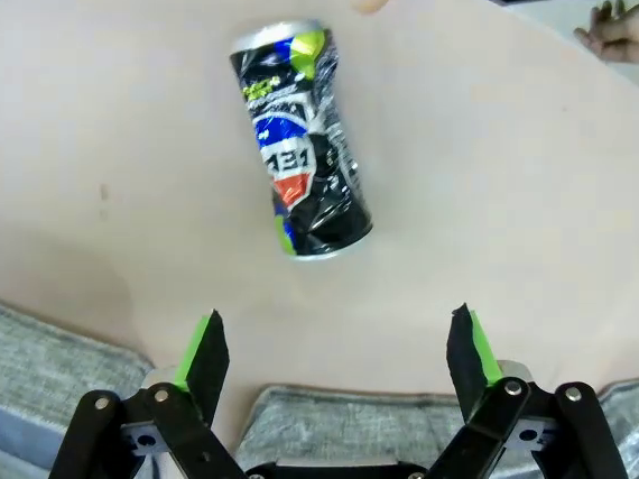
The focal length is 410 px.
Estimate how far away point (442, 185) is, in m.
0.24
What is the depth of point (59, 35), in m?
0.19
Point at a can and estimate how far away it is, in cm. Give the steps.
Location: (301, 156)
Edge pixels: (274, 24), (340, 250)
Span in pixels = sqrt((340 - 274)**2 + (250 - 24)**2) = 235 px
True span ~ 11.0 cm
Distance from the camera = focal length * true span / span in pixels = 410 * 11.0 / 235 = 19.2 cm
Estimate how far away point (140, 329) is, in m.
0.25
